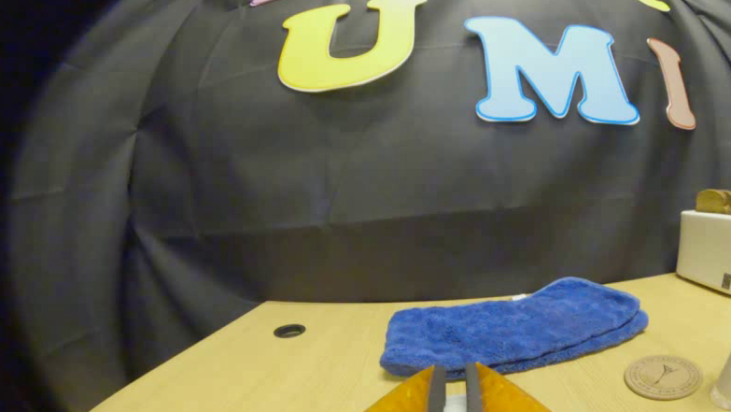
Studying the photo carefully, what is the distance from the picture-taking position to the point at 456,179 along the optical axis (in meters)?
0.54

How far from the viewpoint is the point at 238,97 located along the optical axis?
60.7 cm

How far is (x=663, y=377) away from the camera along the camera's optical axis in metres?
0.14

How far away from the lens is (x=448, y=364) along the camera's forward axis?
0.881 feet

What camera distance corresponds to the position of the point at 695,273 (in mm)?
294

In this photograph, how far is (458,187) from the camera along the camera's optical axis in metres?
0.54

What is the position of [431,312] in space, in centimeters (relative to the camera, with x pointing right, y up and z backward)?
(9.2, -17.7, -40.4)

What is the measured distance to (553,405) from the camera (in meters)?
0.18

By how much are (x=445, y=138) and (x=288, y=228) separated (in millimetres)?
368

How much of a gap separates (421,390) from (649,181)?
26.75 inches

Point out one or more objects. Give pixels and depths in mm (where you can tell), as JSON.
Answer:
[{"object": "round coaster", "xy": [663, 377], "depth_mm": 136}, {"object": "white toaster", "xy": [724, 250]}, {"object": "folded blue towel", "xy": [515, 326], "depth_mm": 312}]

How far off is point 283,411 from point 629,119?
2.731ft

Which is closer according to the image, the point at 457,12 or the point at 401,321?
the point at 401,321

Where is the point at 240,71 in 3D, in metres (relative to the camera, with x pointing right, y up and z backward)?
(-0.326, 0.363, -0.612)

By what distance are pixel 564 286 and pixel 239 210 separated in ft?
2.14

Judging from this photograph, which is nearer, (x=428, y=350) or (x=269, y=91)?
(x=428, y=350)

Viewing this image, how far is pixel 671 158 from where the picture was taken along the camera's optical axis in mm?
400
